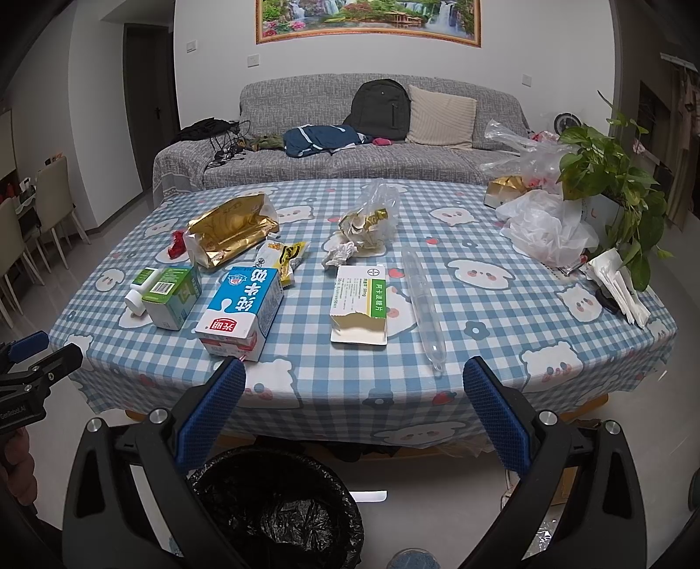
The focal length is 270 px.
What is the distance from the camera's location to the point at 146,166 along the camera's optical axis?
2227mm

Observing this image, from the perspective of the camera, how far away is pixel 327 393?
0.782 ft

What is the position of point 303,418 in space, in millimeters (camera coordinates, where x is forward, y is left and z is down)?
(268, 58, 147)

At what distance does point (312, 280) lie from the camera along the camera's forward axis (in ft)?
1.195

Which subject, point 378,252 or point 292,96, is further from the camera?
point 292,96

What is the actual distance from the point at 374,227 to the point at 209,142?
131.2 centimetres

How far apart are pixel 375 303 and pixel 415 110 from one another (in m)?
1.512

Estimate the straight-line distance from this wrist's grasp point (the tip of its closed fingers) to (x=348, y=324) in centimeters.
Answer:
15.7

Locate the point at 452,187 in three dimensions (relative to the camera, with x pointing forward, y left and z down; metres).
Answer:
(0.672, -0.260, -0.267)

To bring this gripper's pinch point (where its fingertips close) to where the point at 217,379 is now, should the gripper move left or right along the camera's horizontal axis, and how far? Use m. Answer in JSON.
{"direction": "left", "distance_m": 0.051}

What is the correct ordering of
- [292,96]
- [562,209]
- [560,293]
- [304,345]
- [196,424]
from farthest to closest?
[292,96] → [562,209] → [560,293] → [304,345] → [196,424]

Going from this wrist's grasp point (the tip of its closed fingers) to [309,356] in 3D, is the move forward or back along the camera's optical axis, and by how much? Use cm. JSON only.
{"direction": "forward", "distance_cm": 14.1}

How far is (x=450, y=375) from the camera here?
0.251m

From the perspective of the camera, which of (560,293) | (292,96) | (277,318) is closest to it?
(277,318)

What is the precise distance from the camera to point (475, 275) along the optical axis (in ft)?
1.233

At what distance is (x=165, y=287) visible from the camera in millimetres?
276

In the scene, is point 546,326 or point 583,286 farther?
point 583,286

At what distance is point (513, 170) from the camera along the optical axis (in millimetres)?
539

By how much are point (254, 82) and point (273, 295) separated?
1890 mm

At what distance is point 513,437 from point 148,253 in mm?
617

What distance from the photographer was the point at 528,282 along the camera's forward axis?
36.2cm

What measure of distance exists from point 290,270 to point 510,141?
496mm

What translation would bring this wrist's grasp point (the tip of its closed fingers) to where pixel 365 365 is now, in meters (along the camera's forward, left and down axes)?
(0.133, -0.008, 0.044)

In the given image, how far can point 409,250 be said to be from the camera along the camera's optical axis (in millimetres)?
422

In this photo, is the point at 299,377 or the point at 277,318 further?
the point at 277,318

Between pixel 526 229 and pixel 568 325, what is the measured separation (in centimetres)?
21.9

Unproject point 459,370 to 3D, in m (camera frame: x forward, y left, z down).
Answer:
(0.254, -0.105, 0.088)
